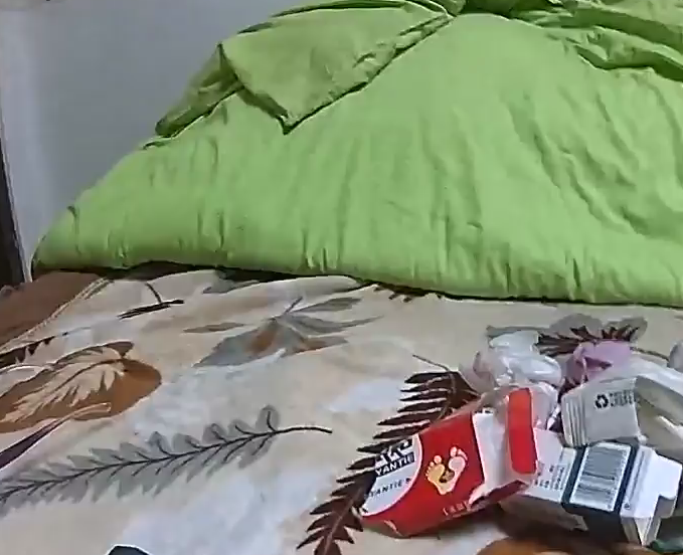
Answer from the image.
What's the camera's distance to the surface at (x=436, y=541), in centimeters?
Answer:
About 28.0 centimeters.
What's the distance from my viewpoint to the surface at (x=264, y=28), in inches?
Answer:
About 33.1 inches.
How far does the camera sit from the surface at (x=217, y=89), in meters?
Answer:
About 0.829 meters.
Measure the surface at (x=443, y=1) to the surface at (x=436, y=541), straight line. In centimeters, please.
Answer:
About 70.9 centimeters.
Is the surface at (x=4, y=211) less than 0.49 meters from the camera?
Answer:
No.
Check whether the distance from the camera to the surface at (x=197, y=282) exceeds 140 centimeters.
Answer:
No.
